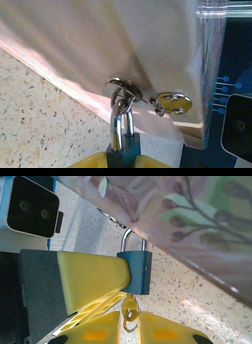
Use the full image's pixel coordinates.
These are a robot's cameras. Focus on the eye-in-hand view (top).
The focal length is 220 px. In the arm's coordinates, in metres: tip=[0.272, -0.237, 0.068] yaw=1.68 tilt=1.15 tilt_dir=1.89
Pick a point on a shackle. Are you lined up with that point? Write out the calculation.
Shackle: at (120, 113)
Spot straight below the gripper: (23, 137)
Offset right in the image ~ -0.001 m
Offset up in the image ~ 0.025 m
Image right, in the arm's axes = (cos(yaw), sin(yaw)) = (cos(1.68), sin(1.68)) = (-0.109, 0.994)
Image up, in the arm's axes = (-sin(yaw), cos(yaw)) = (-0.994, -0.109)
Move = offset right * image right + offset up * image up = -0.001 * (-0.109, 0.994) + 0.025 * (-0.994, -0.109) = (-0.025, -0.004) m
Target = tip + move = (0.272, -0.237) + (-0.025, -0.004) = (0.247, -0.241) m
Length of the move = sqrt((-0.025)**2 + (-0.004)**2) = 0.025 m
Lined up (within 0.02 m)? 0.025 >= 0.02, so no
